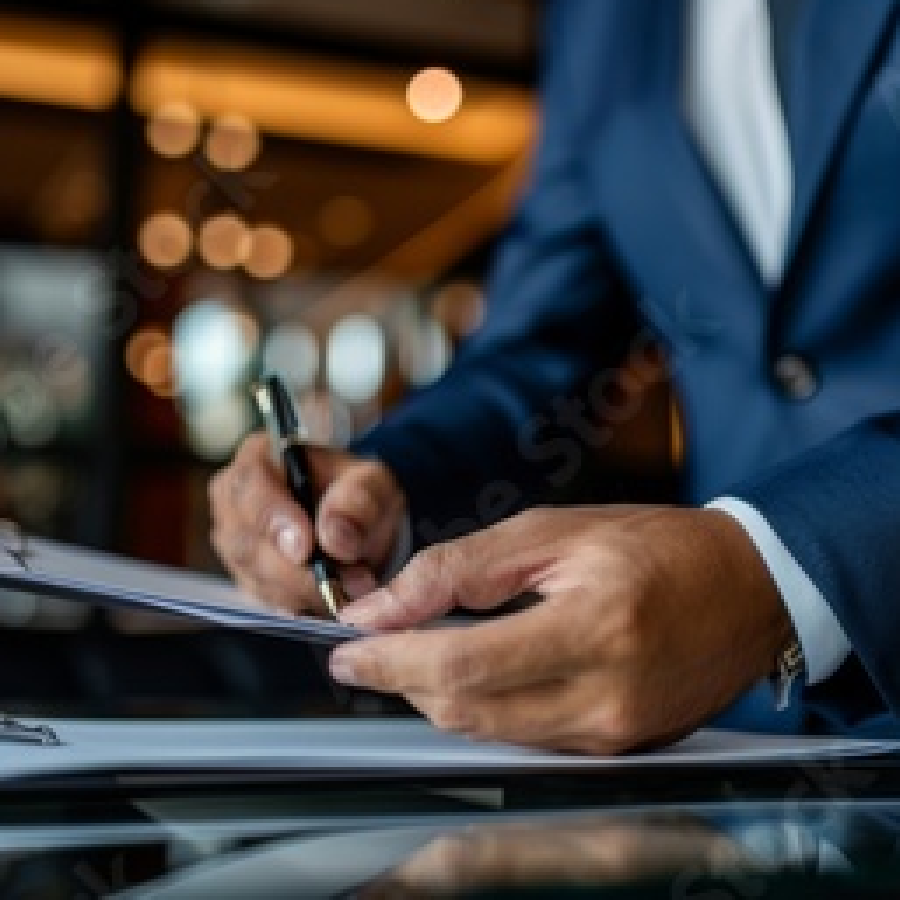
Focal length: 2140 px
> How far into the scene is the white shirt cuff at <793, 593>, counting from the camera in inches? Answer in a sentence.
I'd say 25.6 inches.
